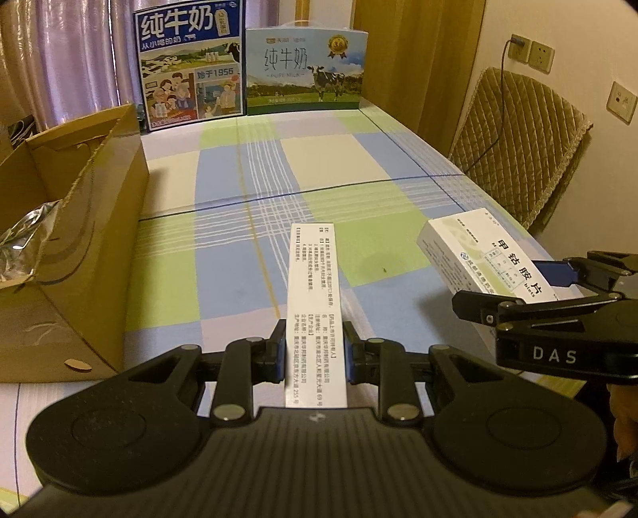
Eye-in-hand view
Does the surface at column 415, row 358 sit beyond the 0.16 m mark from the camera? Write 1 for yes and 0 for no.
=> 0
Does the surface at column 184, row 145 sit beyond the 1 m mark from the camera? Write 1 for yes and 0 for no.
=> 0
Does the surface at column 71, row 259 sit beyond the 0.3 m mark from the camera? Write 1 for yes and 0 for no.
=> 0
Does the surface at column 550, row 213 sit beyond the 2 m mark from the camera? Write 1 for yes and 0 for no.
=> 0
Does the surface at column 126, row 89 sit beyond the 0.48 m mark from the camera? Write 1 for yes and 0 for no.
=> 1
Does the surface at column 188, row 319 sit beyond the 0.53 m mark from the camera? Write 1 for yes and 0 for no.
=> 0
